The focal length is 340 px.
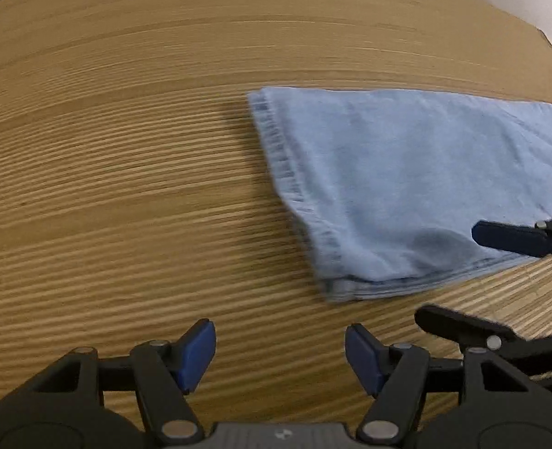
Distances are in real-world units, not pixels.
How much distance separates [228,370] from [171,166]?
14.1cm

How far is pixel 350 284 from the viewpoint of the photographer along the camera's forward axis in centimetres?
20.5

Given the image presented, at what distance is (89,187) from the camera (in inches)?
8.39

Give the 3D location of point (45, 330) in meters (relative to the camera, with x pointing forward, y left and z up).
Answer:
(0.166, 0.142, -0.064)

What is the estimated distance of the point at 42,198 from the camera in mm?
205

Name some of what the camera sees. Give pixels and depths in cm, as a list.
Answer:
- table (98, 178): 21.8 cm

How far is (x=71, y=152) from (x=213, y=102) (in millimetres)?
123

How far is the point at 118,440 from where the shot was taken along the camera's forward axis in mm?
49

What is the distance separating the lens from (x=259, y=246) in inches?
8.47

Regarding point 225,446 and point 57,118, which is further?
point 57,118

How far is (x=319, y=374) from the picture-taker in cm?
18.3

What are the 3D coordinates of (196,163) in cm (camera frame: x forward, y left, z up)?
(23.5, 5.7, 4.3)

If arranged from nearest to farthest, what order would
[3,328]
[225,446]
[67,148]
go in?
[225,446]
[3,328]
[67,148]

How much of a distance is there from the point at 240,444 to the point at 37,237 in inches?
8.30

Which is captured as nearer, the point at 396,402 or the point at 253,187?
the point at 396,402

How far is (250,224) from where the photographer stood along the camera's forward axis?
221 millimetres

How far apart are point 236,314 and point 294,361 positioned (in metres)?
0.043

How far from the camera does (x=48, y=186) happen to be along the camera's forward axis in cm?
21.0
